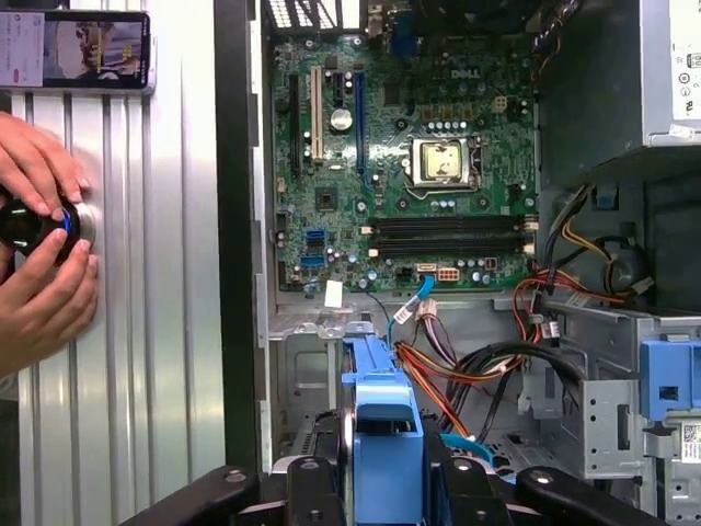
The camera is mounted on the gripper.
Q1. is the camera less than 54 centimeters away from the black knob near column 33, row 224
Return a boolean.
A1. true

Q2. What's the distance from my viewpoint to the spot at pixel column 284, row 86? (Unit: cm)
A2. 40.8 centimeters

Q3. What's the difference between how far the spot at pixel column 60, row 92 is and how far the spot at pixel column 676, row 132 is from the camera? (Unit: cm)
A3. 16.3 centimeters

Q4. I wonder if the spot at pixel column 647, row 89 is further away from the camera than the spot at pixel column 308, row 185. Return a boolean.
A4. false

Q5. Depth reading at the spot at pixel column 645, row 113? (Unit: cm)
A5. 26.4 centimeters

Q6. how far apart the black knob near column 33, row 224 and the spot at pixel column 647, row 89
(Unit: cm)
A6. 49.9 centimeters

